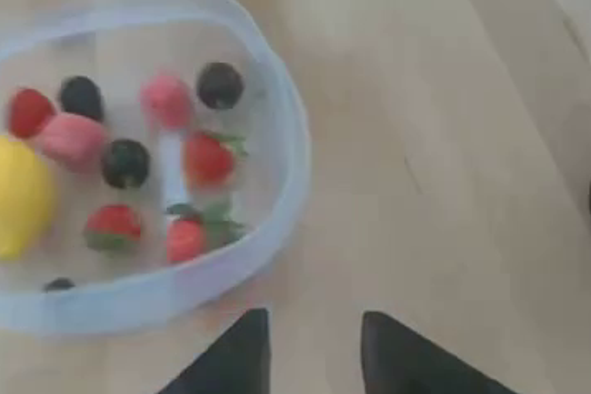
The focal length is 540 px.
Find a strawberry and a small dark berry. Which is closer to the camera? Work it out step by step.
Strawberry: pixel (113, 231), depth ≈ 24.4 cm
Small dark berry: pixel (218, 86), depth ≈ 28.1 cm
Compare the depths: 24.4 < 28.1
Closer: strawberry
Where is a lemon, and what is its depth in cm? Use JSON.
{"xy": [2, 178], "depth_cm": 23.7}
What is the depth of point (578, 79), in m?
0.304
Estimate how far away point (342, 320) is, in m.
0.246
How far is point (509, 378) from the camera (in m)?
0.228
